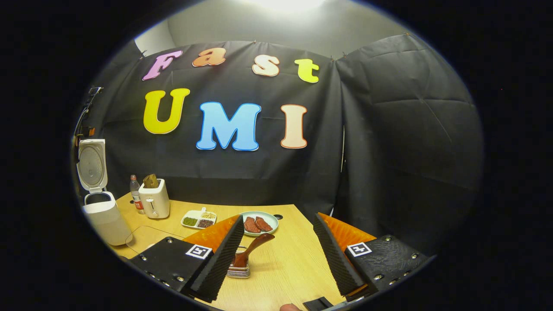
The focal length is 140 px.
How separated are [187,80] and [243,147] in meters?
0.627

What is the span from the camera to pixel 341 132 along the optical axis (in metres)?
0.865

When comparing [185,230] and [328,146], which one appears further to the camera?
[328,146]

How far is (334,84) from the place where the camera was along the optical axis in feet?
2.903

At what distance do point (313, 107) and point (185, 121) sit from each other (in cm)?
78.4

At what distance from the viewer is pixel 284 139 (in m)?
0.792

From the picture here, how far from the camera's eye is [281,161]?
78.9 centimetres

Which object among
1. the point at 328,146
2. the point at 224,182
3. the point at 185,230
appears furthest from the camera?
the point at 328,146

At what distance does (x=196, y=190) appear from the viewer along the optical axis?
66.0 cm

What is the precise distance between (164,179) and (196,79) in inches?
27.82

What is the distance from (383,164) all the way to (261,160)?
27.94 inches

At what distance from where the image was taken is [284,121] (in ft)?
2.588

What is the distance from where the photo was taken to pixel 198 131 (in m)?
0.655

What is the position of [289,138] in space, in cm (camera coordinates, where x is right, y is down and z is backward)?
(7.3, -12.7, -80.1)

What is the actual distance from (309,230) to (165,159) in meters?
0.842

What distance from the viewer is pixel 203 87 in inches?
25.14

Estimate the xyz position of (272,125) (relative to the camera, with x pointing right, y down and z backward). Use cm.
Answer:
(-2.7, -21.0, -76.9)

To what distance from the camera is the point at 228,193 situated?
0.710m

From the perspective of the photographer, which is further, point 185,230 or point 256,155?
point 256,155

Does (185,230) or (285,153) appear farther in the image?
(285,153)

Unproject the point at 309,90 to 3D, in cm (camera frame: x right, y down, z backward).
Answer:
(22.5, -52.7, -83.6)

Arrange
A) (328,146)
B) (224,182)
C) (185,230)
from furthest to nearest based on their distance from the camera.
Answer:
(328,146) → (224,182) → (185,230)

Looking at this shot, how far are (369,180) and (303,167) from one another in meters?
0.432
